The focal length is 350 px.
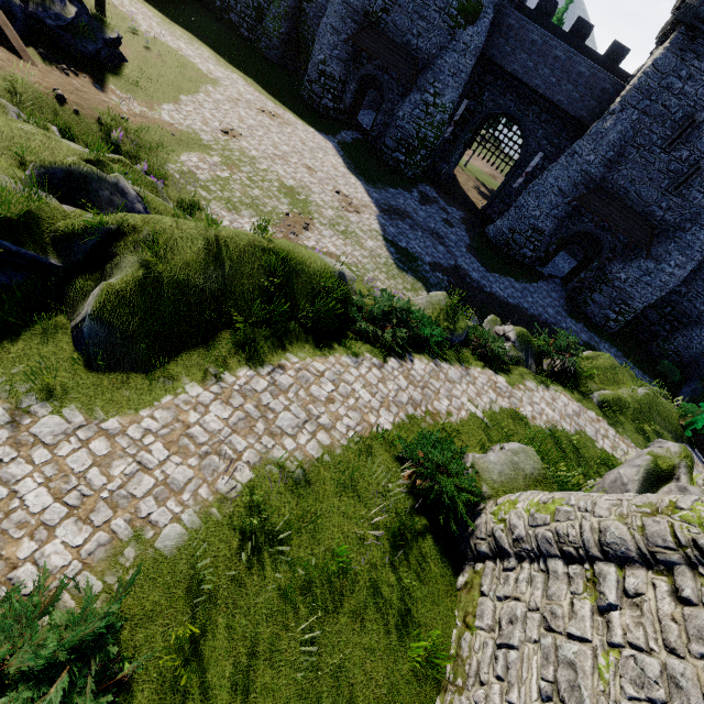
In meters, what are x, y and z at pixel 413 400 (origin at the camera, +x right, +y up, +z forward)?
(1.68, -1.35, 9.70)

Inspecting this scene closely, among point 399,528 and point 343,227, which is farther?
point 343,227

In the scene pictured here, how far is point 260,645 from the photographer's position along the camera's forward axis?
5051 millimetres

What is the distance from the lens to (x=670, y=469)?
7477 millimetres

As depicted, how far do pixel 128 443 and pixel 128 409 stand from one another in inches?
27.3

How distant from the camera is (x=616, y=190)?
75.4ft

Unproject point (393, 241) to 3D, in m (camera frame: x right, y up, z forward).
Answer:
(2.35, 6.29, 20.02)

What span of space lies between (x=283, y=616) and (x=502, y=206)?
106 feet

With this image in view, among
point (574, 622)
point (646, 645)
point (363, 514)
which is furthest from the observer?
point (363, 514)

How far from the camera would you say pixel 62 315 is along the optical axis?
704 cm

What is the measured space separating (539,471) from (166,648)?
7462mm

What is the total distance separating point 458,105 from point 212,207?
75.3 ft

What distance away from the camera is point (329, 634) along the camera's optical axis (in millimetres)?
5473

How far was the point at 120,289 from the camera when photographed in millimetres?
6863

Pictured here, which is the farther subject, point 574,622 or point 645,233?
point 645,233

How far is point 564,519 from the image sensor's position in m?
5.93

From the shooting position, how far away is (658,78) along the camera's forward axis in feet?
64.4

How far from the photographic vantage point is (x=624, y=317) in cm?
2567

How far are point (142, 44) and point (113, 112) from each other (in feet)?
36.8

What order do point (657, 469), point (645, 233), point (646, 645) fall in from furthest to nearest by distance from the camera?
point (645, 233)
point (657, 469)
point (646, 645)

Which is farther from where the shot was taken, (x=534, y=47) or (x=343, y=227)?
(x=534, y=47)

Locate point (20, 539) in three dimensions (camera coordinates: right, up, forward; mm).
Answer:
(-4523, -2558, 4801)

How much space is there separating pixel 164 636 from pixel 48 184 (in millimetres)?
9750
